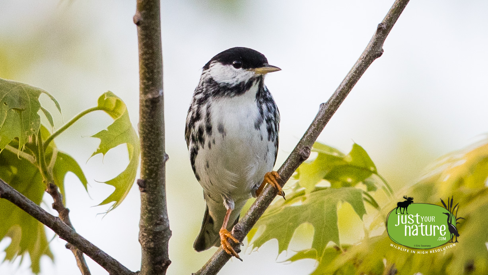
The bird at (232, 141) or pixel (112, 103): which one is farther away from the camera?
=> the bird at (232, 141)
What distance separates pixel (330, 157) from the camera?
=> 282 millimetres
depth of pixel (210, 92)
=> 336 millimetres
Could you estimate how far pixel (411, 198) is from the camera?
=> 244 millimetres
Measure the straight-line distance from the bird at (232, 141) to pixel (112, 103).
=> 83 millimetres
